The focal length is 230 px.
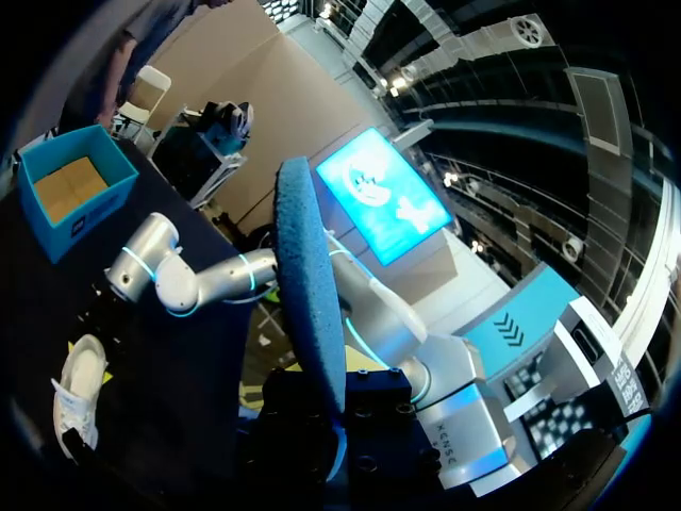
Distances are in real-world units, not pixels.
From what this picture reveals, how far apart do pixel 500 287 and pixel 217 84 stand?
13.363ft

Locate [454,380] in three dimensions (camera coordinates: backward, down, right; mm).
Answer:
(-417, 276, 268)

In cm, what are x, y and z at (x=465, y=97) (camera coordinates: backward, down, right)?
(-350.5, -373.0, 289.0)

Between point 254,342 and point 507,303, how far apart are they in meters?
2.355

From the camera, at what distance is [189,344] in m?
0.504

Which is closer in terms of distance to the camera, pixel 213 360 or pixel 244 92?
pixel 213 360

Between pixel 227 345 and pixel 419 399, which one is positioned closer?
pixel 419 399

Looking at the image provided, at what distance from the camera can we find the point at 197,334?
1.791 feet

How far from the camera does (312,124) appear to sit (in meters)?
1.878

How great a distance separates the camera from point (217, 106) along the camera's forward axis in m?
1.281

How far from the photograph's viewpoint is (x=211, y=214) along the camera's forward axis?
7.054 feet

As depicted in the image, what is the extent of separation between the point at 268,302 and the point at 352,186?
138.5 centimetres

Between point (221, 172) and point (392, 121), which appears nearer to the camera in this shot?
point (221, 172)

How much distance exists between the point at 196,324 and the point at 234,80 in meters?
2.328

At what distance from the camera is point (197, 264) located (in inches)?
27.73

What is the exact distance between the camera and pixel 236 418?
18.57 inches

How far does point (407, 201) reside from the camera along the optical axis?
1589 millimetres
